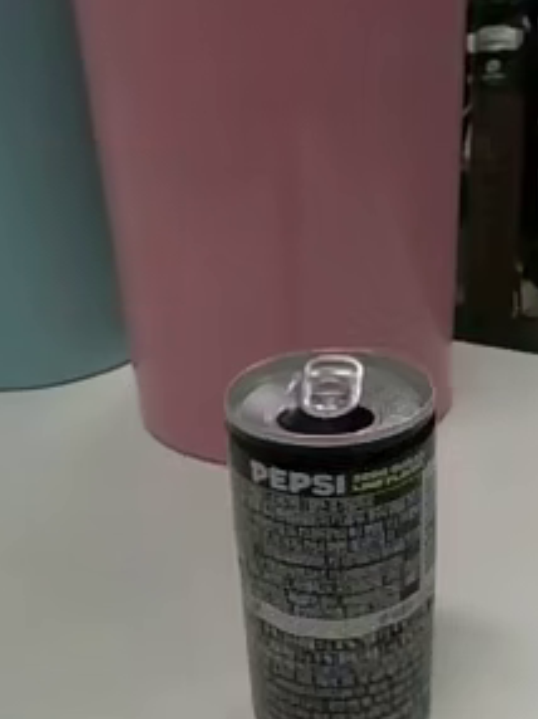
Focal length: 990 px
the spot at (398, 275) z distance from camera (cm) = 39.6
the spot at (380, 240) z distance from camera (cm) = 38.5
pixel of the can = (335, 564)
